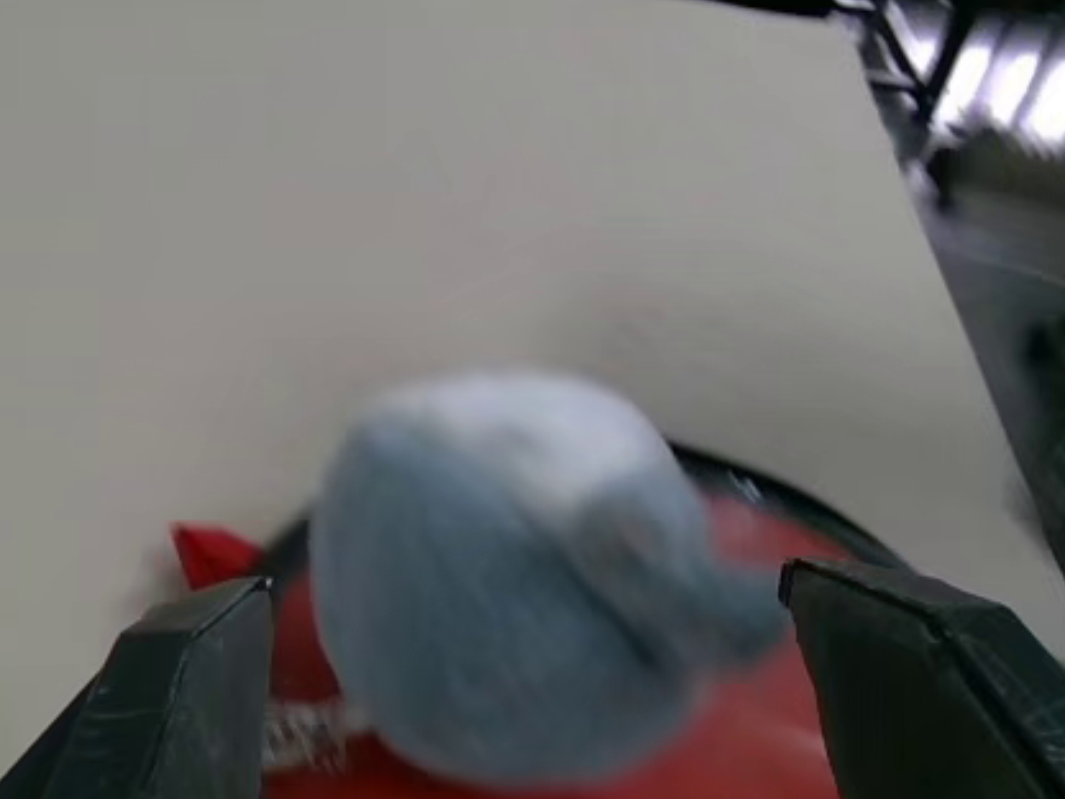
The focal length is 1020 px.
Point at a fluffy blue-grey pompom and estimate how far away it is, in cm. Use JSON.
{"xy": [533, 613], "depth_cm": 14.0}
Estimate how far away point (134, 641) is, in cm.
7.9
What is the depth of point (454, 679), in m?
0.145
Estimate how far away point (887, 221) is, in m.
0.402
